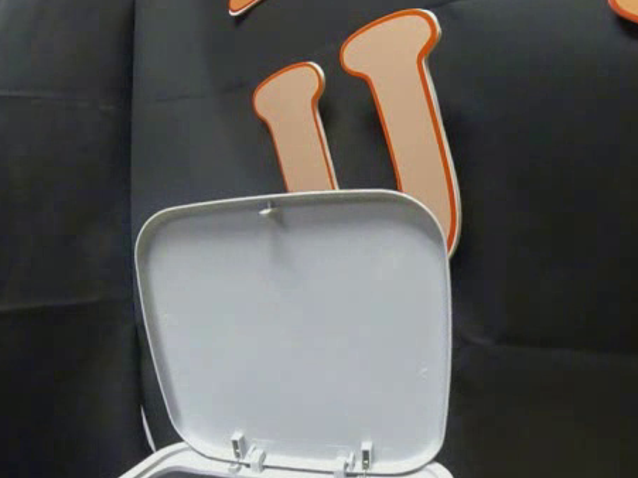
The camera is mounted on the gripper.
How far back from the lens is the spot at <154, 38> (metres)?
0.735 metres.
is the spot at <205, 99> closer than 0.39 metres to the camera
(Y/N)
N.
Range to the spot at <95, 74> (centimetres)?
73.4 centimetres.
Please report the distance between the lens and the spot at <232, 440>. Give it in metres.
0.284 metres.
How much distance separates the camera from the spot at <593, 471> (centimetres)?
34.8 centimetres.
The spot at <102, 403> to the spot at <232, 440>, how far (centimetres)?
63.5 centimetres.
